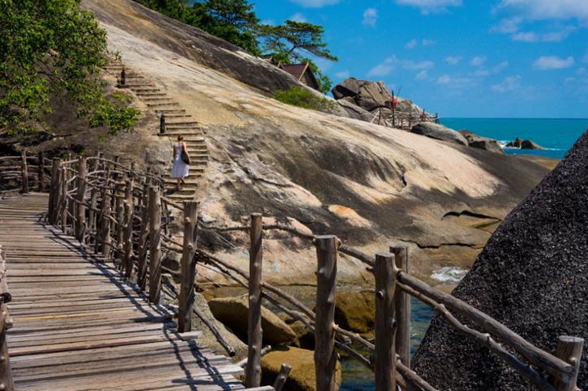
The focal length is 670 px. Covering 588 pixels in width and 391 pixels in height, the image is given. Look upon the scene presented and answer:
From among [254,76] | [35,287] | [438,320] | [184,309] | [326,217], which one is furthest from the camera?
[254,76]

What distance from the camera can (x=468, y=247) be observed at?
21.7 metres

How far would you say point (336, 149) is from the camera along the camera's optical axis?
23.6m

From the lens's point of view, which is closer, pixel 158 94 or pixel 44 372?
pixel 44 372

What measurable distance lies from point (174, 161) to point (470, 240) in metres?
10.2

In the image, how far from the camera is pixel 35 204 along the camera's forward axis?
17340 mm

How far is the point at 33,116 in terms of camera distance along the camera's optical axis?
18889mm

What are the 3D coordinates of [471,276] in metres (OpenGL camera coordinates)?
(1.62, -0.74, -6.11)

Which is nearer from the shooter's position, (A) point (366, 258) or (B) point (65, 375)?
(A) point (366, 258)

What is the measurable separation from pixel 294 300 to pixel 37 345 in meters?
2.83

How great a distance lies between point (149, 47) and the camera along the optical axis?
1169 inches

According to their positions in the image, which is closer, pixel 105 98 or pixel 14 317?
pixel 14 317

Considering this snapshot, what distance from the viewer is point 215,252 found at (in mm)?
16778

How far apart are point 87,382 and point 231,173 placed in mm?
14109

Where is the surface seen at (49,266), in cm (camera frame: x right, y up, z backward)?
(-388, -113, -1054)

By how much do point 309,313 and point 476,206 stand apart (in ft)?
70.2

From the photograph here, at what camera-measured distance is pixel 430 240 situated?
69.2 feet

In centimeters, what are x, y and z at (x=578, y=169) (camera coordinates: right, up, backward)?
(253, 23, -596)

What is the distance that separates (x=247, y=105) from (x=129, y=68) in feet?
15.2

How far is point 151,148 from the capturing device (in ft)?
66.7

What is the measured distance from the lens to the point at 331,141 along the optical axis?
24.0 m

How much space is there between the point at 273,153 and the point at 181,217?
5.11 metres

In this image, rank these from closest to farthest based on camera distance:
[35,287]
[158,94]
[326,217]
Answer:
[35,287]
[326,217]
[158,94]
